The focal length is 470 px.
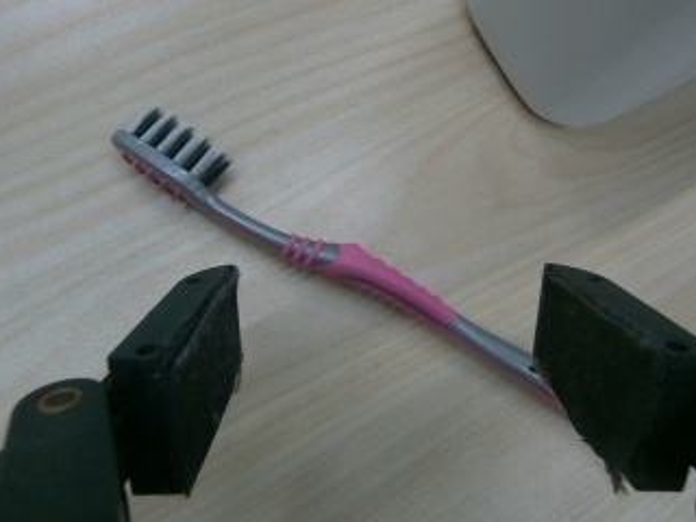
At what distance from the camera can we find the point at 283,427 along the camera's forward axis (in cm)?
12.8

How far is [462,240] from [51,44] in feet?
0.452

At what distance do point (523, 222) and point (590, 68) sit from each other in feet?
0.161

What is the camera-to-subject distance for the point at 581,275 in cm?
9.1

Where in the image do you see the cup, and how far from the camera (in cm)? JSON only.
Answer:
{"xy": [631, 55], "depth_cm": 12.6}

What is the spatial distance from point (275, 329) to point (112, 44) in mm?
100

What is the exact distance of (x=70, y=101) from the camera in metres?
0.138

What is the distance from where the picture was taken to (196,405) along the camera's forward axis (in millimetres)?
75

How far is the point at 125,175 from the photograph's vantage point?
0.136 m

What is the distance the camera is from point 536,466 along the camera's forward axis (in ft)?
0.449

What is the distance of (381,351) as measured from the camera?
0.137 meters

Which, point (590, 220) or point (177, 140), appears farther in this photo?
point (590, 220)

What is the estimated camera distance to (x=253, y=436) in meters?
0.126

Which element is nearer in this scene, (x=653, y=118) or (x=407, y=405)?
(x=407, y=405)

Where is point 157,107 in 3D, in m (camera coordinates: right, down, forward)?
(-0.054, -0.044, 0.135)

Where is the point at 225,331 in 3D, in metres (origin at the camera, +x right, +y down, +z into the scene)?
(-0.023, 0.013, 0.089)

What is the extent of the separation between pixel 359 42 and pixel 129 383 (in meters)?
0.134

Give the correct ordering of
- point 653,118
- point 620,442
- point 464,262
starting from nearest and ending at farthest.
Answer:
point 620,442 → point 464,262 → point 653,118
